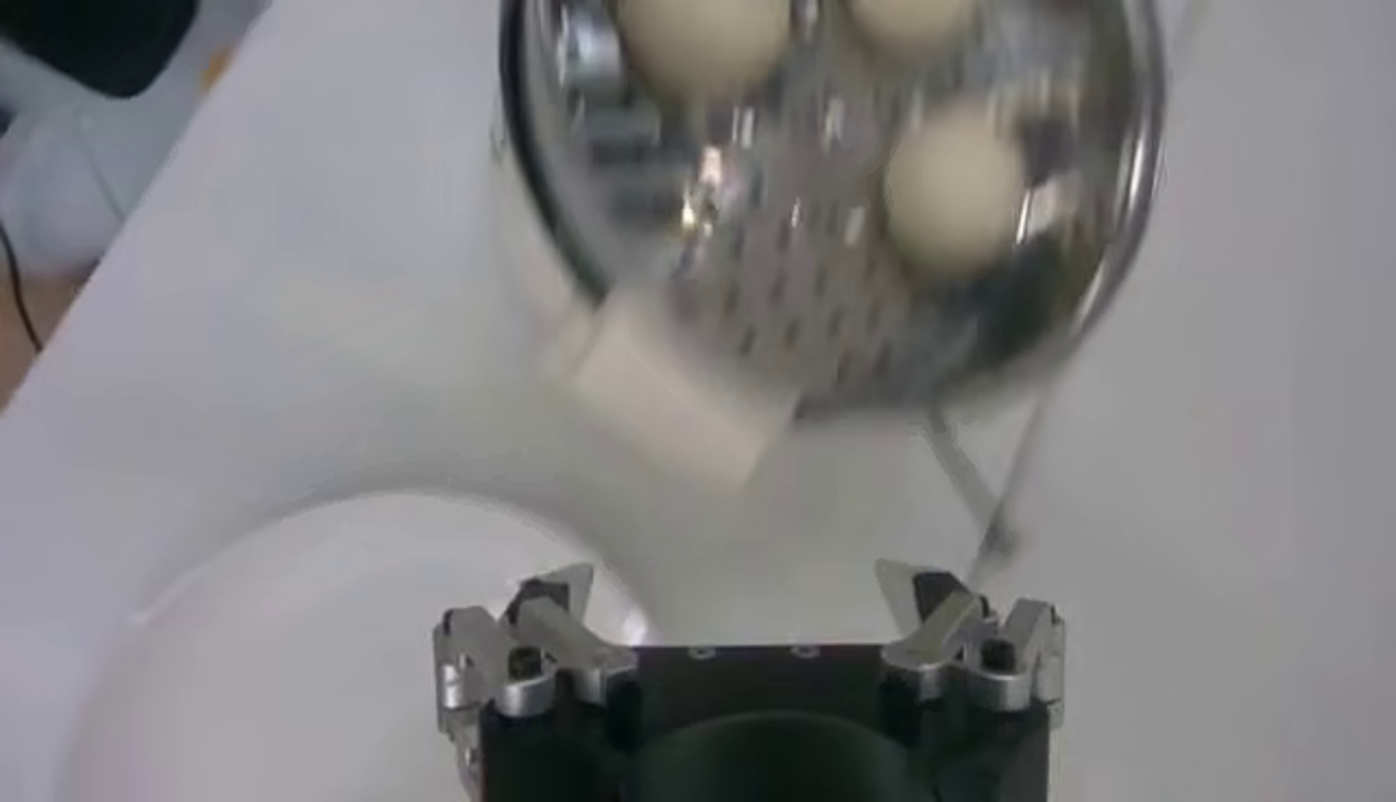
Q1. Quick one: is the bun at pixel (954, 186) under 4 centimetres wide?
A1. no

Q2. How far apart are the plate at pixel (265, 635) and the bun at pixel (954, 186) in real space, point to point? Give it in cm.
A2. They're about 41.7 centimetres apart.

